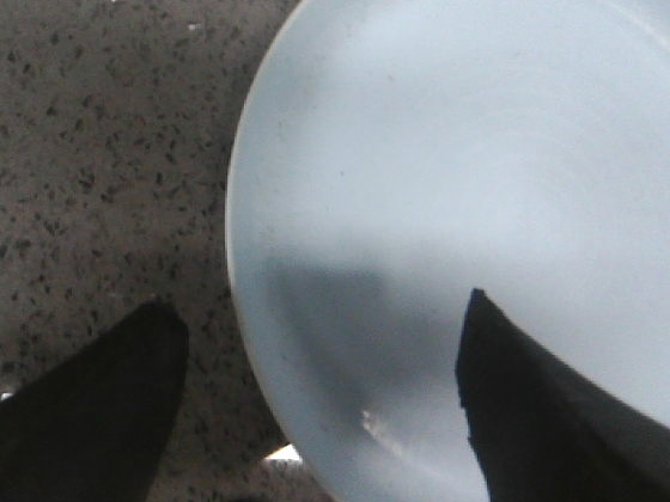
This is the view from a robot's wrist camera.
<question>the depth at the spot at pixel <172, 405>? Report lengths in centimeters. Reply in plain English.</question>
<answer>In this image, the depth of the spot at pixel <172, 405> is roughly 11.8 cm.</answer>
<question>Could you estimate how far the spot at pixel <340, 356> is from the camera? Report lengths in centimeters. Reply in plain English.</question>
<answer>From where the picture was taken, the spot at pixel <340, 356> is about 17.0 cm away.</answer>
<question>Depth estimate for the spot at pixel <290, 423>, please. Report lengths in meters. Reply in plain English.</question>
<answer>From the lens, the spot at pixel <290, 423> is about 0.148 m away.</answer>
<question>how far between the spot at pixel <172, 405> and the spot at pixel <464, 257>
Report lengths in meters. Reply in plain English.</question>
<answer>The spot at pixel <464, 257> lies at a distance from the spot at pixel <172, 405> of about 0.099 m.</answer>
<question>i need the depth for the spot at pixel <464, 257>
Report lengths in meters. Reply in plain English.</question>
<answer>From the viewpoint of this photo, the spot at pixel <464, 257> is 0.180 m away.</answer>
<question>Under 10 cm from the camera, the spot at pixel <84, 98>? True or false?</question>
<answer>false</answer>
